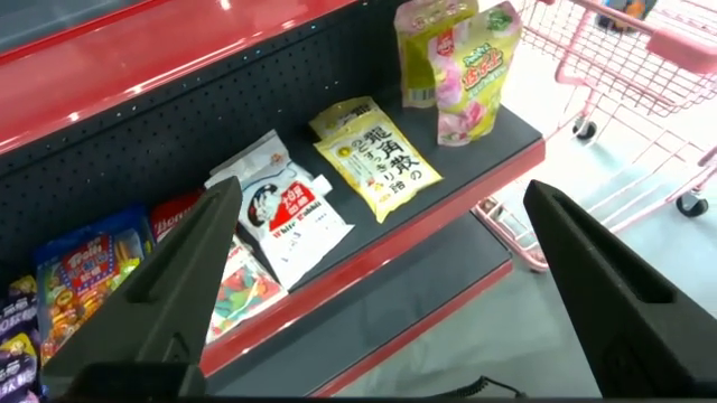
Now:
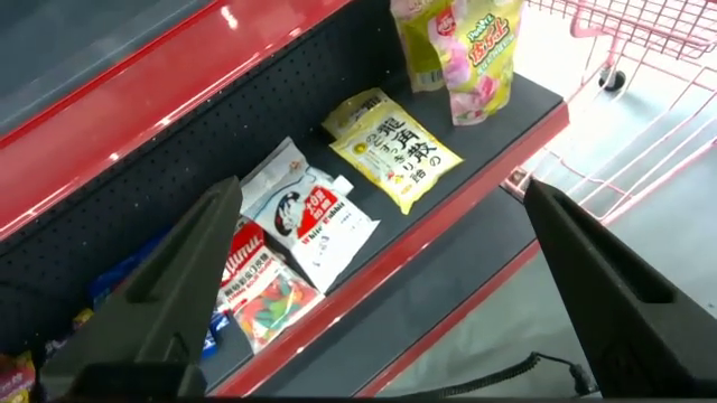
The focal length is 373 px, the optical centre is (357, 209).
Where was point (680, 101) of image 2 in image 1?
[641, 158]
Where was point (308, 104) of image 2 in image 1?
[299, 100]
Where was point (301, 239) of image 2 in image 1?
[273, 232]
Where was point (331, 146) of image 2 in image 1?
[315, 145]
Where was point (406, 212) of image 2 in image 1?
[380, 220]
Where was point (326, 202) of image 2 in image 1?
[303, 199]
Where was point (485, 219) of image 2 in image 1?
[453, 242]
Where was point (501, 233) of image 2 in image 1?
[466, 257]
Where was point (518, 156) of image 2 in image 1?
[493, 183]
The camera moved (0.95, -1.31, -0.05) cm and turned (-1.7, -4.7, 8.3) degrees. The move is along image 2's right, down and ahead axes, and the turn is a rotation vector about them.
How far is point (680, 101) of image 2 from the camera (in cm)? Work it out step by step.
In image 1: (641, 158)
Lens distortion: small
With the camera's turn undone = (641, 158) rotated by (1.7, 4.7, -8.3) degrees = (682, 97)
Shift in y = 97 - 101 = -4 px, too small to triangulate
Estimated depth ≈ 104.1 cm
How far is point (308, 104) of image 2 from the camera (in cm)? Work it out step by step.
In image 1: (299, 100)
Lens distortion: small
With the camera's turn undone = (299, 100) rotated by (1.7, 4.7, -8.3) degrees = (314, 97)
Shift in y = 97 - 104 = -7 px, too small to triangulate
Estimated depth ≈ 67.2 cm
